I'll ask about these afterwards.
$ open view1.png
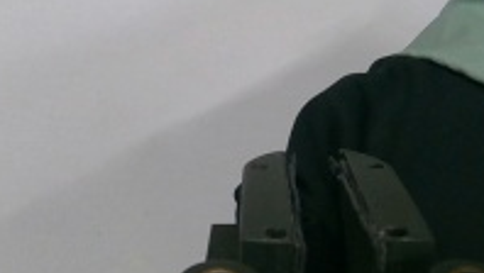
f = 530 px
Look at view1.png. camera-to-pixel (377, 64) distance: 22.3 cm.
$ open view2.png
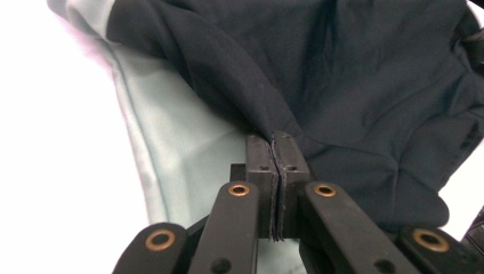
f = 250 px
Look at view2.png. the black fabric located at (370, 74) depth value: 16.8 cm.
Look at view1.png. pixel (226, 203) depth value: 18.0 cm.
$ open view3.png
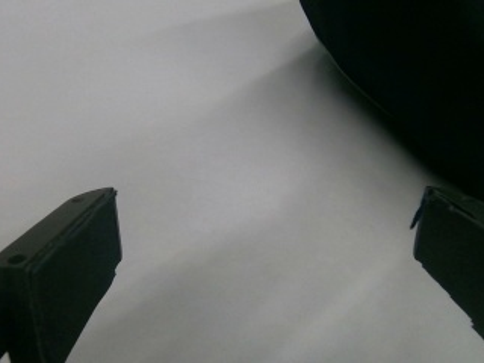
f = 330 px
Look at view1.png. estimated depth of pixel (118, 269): 16.2 cm.
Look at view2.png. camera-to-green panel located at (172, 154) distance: 9.8 cm.
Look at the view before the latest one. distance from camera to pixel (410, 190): 11.6 cm.
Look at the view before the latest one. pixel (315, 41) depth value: 15.9 cm.
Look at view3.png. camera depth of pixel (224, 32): 22.6 cm.
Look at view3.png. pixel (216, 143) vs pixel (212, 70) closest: Pixel (216, 143).
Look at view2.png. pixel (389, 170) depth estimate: 11.7 cm.
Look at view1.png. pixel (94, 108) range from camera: 19.4 cm.
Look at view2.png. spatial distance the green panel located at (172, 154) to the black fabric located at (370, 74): 14.4 cm.
